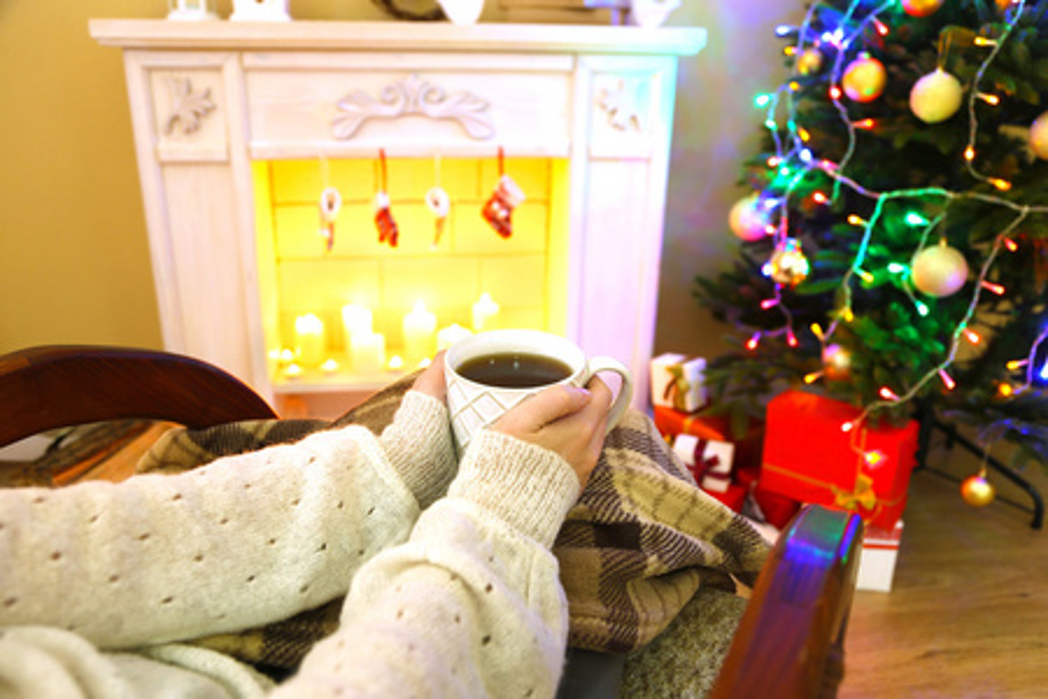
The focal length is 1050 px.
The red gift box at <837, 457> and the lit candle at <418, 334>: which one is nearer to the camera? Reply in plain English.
Of the two, the red gift box at <837, 457> and the lit candle at <418, 334>, the one nearest the camera is the red gift box.
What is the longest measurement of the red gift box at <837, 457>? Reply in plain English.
The span of the red gift box at <837, 457> along its longest direction is 21.3 centimetres.
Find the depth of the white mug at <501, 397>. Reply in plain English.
The depth at the white mug at <501, 397> is 77.0 centimetres.
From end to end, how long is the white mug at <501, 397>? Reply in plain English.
The estimated length of the white mug at <501, 397> is 13.4 centimetres.
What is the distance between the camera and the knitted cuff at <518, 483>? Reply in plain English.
The camera is separated from the knitted cuff at <518, 483> by 73.1 centimetres.
